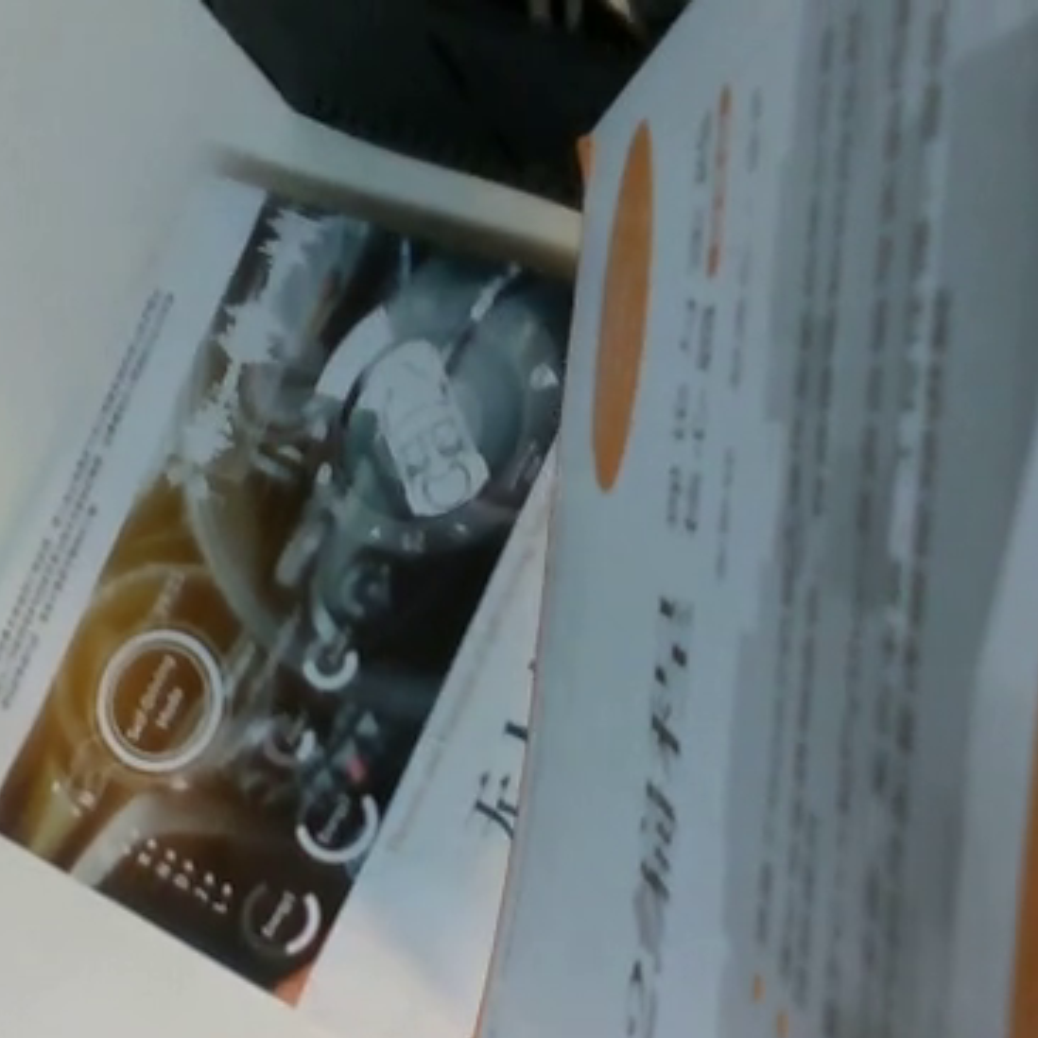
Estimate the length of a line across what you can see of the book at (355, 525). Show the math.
Physical span ~ 18.2 cm
Endpoints: (176, 934), (474, 256)
Span in the image = sqrt((474 - 176)**2 + (934 - 256)**2) = 741 px
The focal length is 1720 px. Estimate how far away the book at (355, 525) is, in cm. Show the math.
Distance = focal length * physical span / span in the image = 1720 * 18.2 / 741 = 42.2 cm
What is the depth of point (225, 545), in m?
0.436
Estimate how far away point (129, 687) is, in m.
0.440
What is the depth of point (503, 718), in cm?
39.8
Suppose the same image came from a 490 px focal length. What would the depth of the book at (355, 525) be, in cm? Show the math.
Distance = focal length * physical span / span in the image = 490 * 18.2 / 741 = 12.0 cm
